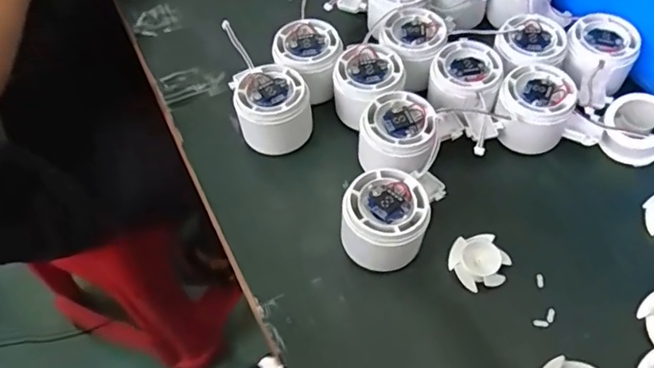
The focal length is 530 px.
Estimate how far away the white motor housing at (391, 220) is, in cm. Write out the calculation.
Edge pixels: (385, 168), (385, 272)
Real size ~ 7.3 cm
Size in the image = 272 - 168 = 104 px
Distance from the camera = focal length * real size / size in the image = 530 * 7.3 / 104 = 37.2 cm
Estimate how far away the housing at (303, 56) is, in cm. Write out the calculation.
Edge pixels: (313, 18), (313, 105)
Real size ~ 7.6 cm
Size in the image = 105 - 18 = 87 px
Distance from the camera = focal length * real size / size in the image = 530 * 7.6 / 87 = 46.3 cm
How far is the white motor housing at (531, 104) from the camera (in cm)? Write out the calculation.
Edge pixels: (536, 63), (536, 155)
Real size ~ 7.4 cm
Size in the image = 155 - 63 = 92 px
Distance from the camera = focal length * real size / size in the image = 530 * 7.4 / 92 = 42.6 cm
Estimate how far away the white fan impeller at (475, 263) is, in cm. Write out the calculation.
Edge pixels: (447, 263), (511, 263)
Real size ~ 4.6 cm
Size in the image = 511 - 447 = 64 px
Distance from the camera = focal length * real size / size in the image = 530 * 4.6 / 64 = 38.1 cm
